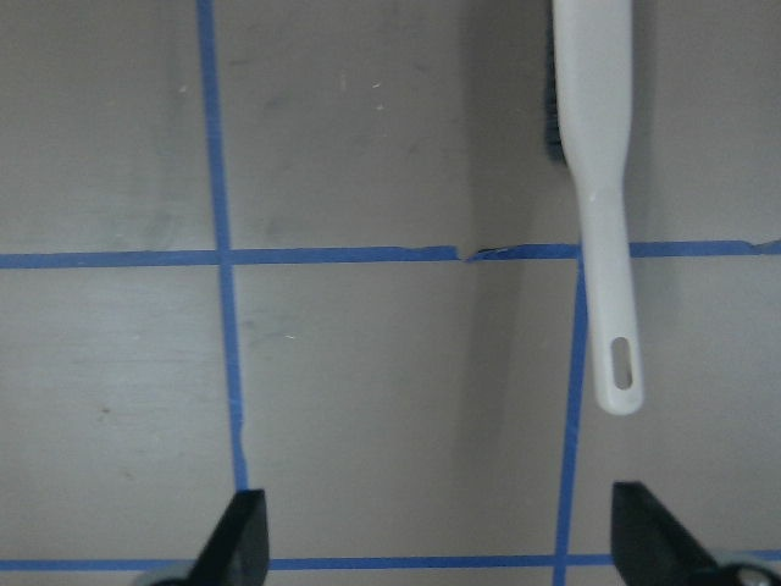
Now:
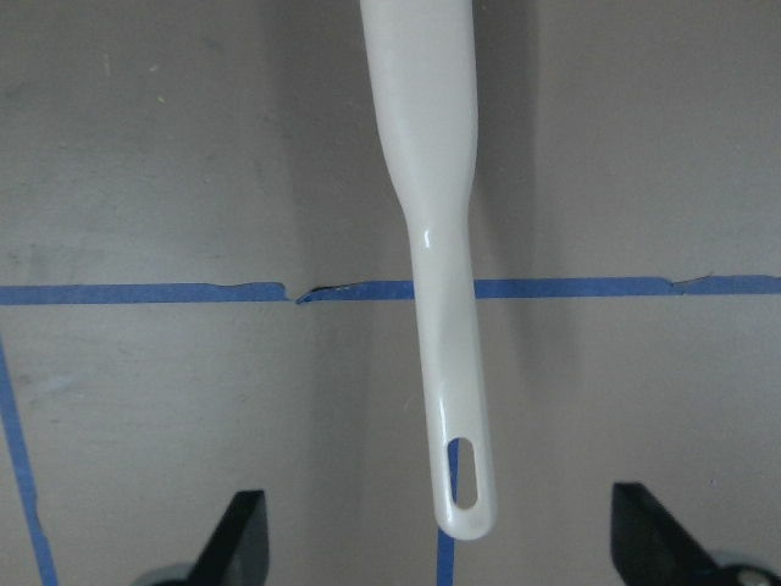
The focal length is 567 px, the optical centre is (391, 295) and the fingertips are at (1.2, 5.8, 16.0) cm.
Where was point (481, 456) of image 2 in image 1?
[635, 352]
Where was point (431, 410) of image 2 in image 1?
[596, 320]
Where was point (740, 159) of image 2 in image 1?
out of view
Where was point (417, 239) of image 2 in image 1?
[585, 201]
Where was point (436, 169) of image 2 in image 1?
[601, 150]
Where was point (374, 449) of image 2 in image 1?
[515, 379]
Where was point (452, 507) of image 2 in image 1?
[612, 388]
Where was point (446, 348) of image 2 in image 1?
[608, 277]
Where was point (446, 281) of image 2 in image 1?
[607, 229]
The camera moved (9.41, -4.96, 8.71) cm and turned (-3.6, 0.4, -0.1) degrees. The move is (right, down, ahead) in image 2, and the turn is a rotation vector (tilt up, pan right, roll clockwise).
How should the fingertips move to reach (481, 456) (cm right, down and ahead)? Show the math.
Same point in image 1: (635, 352)
Lens distortion: small
Corrected for the turn = (635, 352) rotated by (3.6, -0.4, 0.1) degrees = (629, 316)
Shift in x = 629 - 481 = 148 px
Pixels from centre = 629 - 391 = 238 px
Depth = (focal length * move right - pixels from centre * move ahead) / shift = (567 * 9.41 - 238 * 8.71) / 148 = (5335.47 - 2072.98) / 148 = 3262.49 / 148 = 22.0 cm
Right of the camera = (x - centre x) * depth / focal length = (481 - 391) * 22.0 / 567 = 3.5 cm
Down from the camera = (y - centre y) * depth / focal length = (456 - 295) * 22.0 / 567 = 6.2 cm
Offset = (right, down, depth) - fingertips = (3.5, 6.2, 22.0) - (1.2, 5.8, 16.0) = (2.3, 0.4, 6.0) cm
Between the fingers? no
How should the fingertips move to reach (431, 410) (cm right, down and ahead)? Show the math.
Same point in image 1: (596, 320)
Lens distortion: small
Corrected for the turn = (596, 320) rotated by (3.6, -0.4, 0.1) degrees = (591, 285)
Shift in x = 591 - 431 = 160 px
Pixels from centre = 591 - 391 = 200 px
Depth = (focal length * move right - pixels from centre * move ahead) / shift = (567 * 9.41 - 200 * 8.71) / 160 = (5335.47 - 1742) / 160 = 3593.47 / 160 = 22.5 cm
Right of the camera = (x - centre x) * depth / focal length = (431 - 391) * 22.5 / 567 = 1.6 cm
Down from the camera = (y - centre y) * depth / focal length = (410 - 295) * 22.5 / 567 = 4.6 cm
Offset = (right, down, depth) - fingertips = (1.6, 4.6, 22.5) - (1.2, 5.8, 16.0) = (0.4, -1.2, 6.5) cm
Between the fingers? no
